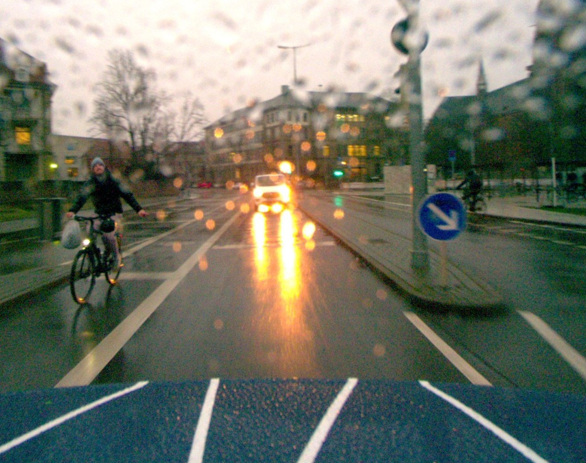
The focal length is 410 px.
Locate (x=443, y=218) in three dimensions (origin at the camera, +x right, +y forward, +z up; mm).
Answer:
(1683, 5249, 189)

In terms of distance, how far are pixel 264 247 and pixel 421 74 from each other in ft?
18.6

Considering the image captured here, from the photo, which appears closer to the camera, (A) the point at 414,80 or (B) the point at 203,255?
(A) the point at 414,80

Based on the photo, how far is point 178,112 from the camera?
54932 mm

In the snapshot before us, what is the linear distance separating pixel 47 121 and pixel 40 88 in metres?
4.77

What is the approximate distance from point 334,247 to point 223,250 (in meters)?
2.58

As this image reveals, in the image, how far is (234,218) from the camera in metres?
18.6

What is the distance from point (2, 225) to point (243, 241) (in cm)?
1263

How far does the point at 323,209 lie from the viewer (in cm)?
1994

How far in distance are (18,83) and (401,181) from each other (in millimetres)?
47481

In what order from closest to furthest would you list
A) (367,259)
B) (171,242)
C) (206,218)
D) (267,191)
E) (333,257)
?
(367,259)
(333,257)
(171,242)
(206,218)
(267,191)

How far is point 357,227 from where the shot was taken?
1253 centimetres

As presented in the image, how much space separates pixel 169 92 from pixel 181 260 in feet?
180

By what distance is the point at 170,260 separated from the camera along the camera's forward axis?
880 centimetres

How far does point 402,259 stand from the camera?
5316 mm

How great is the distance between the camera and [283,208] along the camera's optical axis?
23.5 meters

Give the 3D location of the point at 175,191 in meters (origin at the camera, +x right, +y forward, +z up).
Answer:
(-17.67, 57.97, 5.82)

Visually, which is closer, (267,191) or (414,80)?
(414,80)

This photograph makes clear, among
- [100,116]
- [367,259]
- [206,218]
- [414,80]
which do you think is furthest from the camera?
[100,116]

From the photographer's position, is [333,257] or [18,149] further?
[18,149]

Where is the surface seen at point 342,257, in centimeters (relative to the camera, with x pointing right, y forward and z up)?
(88, 881, -48)

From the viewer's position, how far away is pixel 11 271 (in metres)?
7.67

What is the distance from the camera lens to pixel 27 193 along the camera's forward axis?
37.6 m
